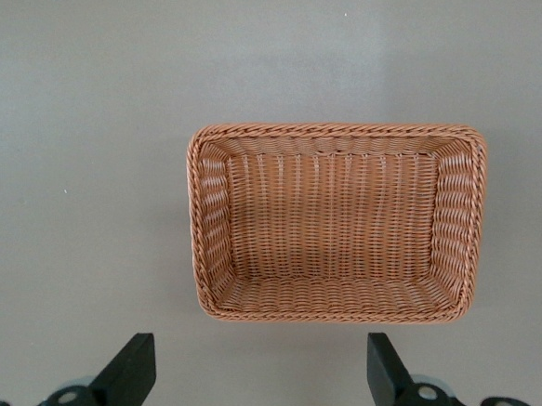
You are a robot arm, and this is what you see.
1. How far apart, point to point, are pixel (280, 355) and the basket at (337, 130) (metres)?
Roughly 0.335 m
2. How far apart, point to point, are pixel (365, 29) and pixel (320, 240) (metres)?
Roughly 0.273 m
3. How far apart, point to point, are pixel (158, 371) and pixel (394, 383) (metres)?
Roughly 0.519 m
